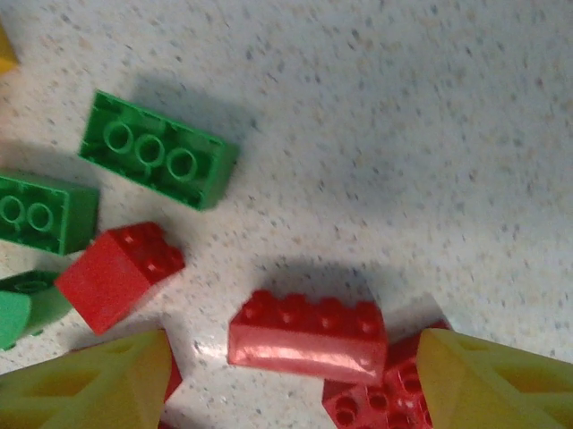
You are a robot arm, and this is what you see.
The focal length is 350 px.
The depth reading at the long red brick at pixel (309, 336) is 13.8 centimeters.
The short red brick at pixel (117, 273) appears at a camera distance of 15.0 centimeters.
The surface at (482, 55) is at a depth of 14.3 centimeters.
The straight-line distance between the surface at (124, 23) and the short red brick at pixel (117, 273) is 12.0 centimeters.
